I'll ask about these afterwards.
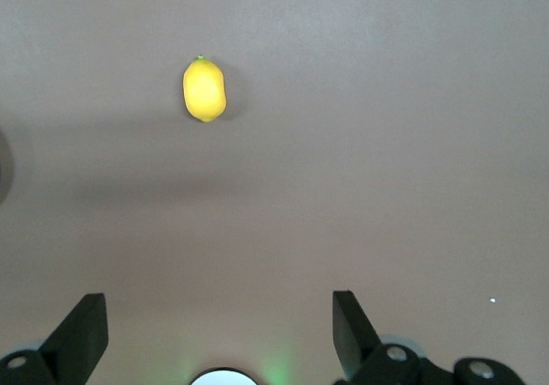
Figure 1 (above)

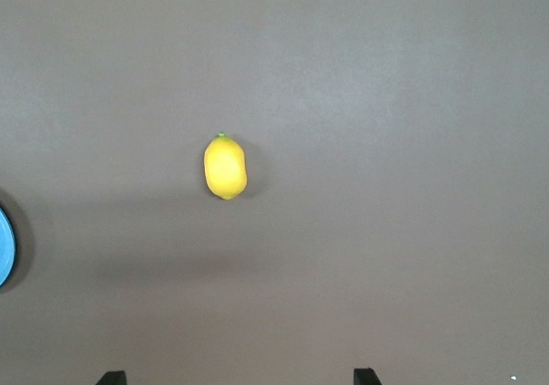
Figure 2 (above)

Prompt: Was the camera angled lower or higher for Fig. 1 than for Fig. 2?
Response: lower

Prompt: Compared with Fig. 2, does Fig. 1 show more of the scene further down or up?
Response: down

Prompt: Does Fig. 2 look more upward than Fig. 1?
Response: yes

